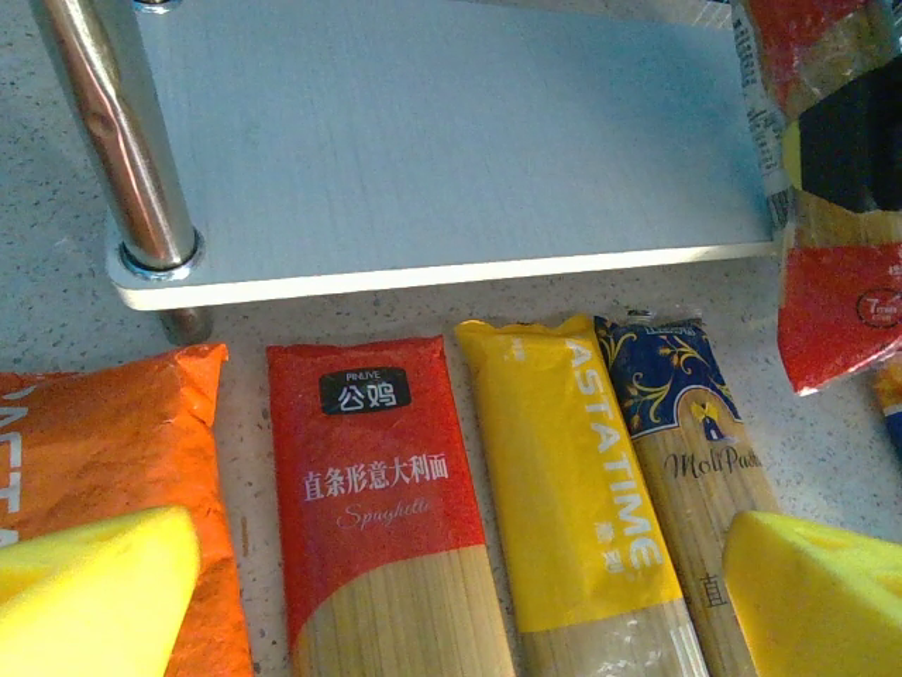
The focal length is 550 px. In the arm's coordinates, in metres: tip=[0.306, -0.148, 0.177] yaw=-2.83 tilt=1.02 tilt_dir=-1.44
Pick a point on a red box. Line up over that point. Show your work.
Red box: pixel (381, 522)
Spot straight below the gripper: (354, 601)
Offset right in the image ≈ 0.007 m
Offset up in the image ≈ 0.029 m
Image right, in the arm's axes = (cos(yaw), sin(yaw)) = (cos(-2.83), sin(-2.83)) = (-0.952, -0.307)
Image up, in the arm's axes = (-sin(yaw), cos(yaw)) = (0.307, -0.952)
Move = offset right × image right + offset up × image up = 0.007 × (-0.952, -0.307) + 0.029 × (0.307, -0.952) = (0.002, -0.030) m
New position = tip + move = (0.306, -0.148) + (0.002, -0.030) = (0.308, -0.178) m
Length of the move = √(0.002² + (-0.030)²) = 0.030 m
Lined up to begin with (within 0.02 m)? 0.030 ≥ 0.02, so no
